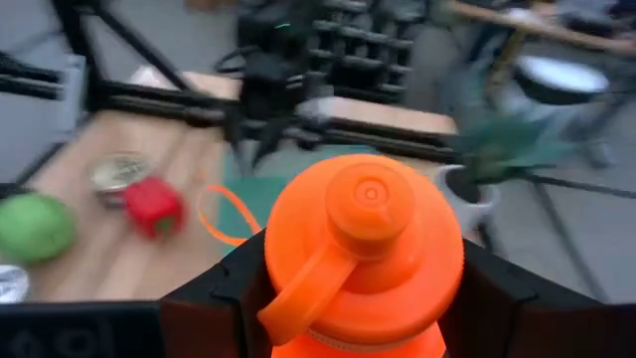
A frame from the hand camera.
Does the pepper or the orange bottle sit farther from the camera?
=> The pepper.
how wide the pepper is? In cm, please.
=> About 7 centimeters.
